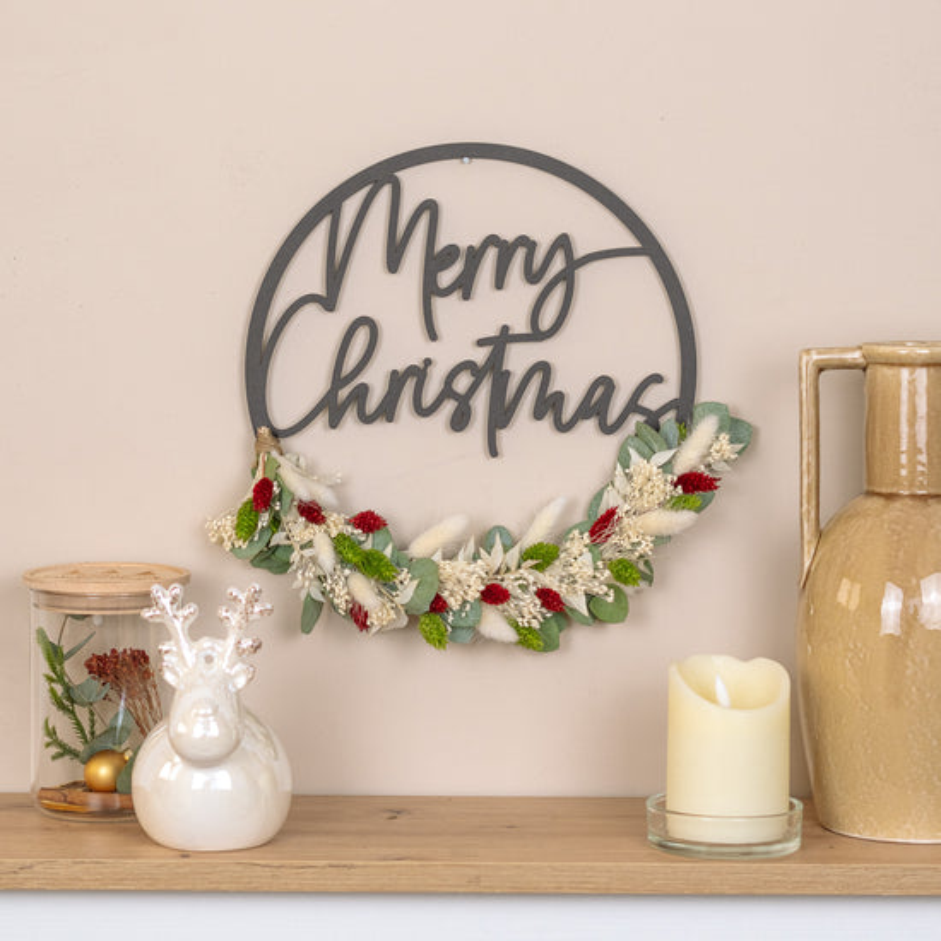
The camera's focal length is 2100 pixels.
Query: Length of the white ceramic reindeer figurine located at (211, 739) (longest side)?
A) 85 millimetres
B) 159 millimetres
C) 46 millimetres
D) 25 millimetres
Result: B
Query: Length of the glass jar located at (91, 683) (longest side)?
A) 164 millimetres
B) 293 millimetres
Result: A
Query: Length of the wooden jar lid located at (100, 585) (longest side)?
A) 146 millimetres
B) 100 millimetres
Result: B
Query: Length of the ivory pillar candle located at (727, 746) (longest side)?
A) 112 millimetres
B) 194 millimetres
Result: A
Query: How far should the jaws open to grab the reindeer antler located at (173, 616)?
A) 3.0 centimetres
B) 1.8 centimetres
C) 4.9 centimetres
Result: A
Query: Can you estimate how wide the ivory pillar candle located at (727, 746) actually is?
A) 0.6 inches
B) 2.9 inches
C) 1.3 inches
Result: B
